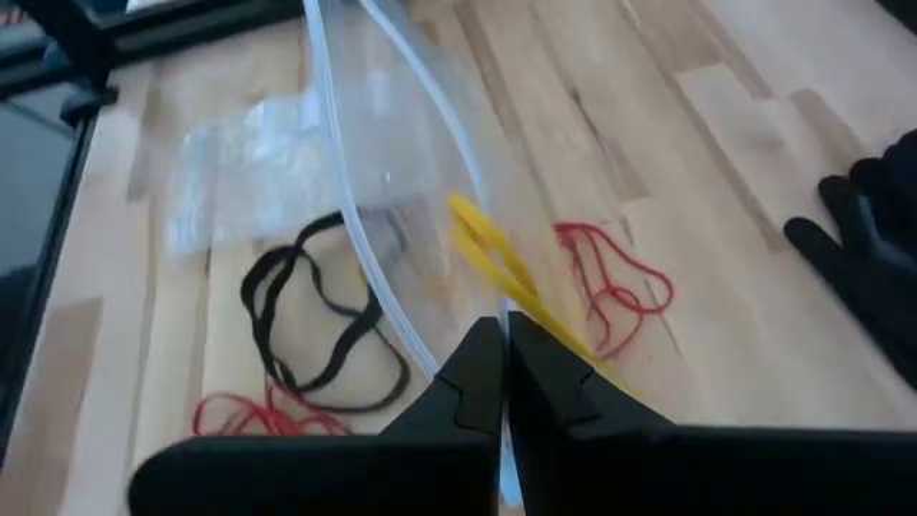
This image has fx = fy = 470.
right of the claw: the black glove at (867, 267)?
yep

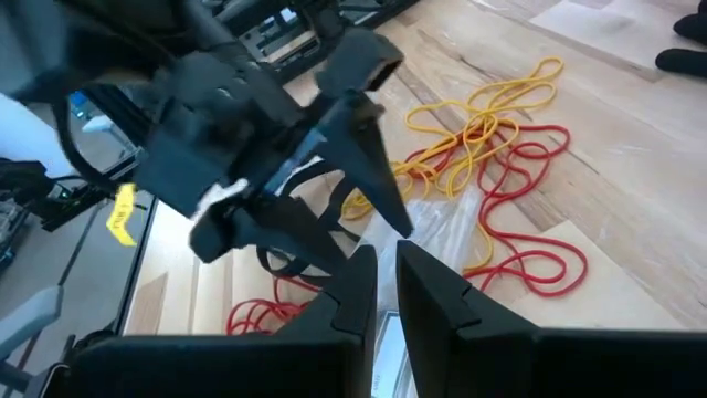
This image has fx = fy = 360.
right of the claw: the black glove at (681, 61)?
yep

